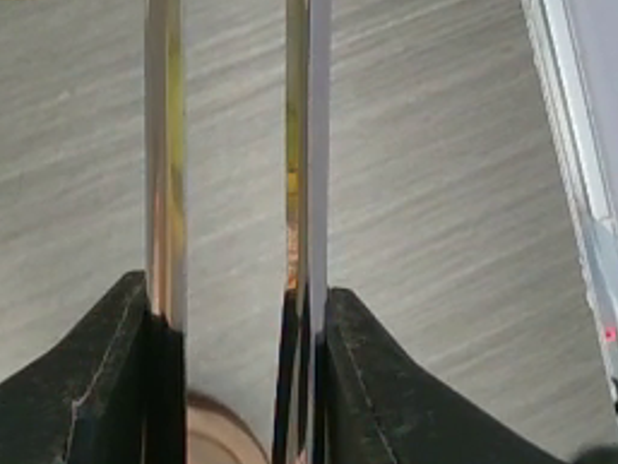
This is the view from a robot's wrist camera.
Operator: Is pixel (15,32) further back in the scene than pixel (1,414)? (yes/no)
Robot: yes
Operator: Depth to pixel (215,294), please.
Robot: 356 mm
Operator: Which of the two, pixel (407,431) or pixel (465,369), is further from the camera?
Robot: pixel (465,369)
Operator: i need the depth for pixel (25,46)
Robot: 312 mm
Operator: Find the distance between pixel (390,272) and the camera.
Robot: 381 mm
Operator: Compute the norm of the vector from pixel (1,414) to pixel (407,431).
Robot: 39 mm
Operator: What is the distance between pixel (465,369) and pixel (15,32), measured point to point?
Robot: 226 mm
